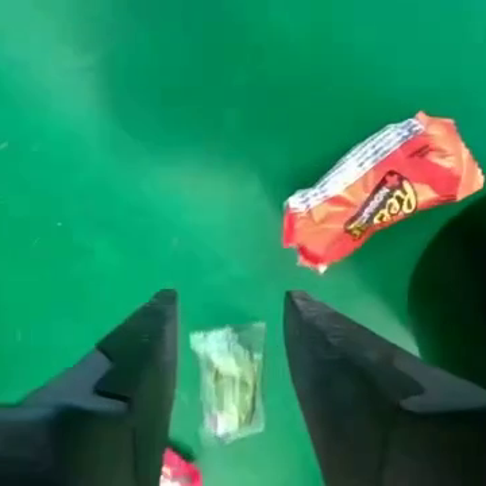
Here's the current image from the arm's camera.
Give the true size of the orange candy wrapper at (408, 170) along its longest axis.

Approximately 2.9 in

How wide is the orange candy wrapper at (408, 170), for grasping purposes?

Approximately 1.2 in

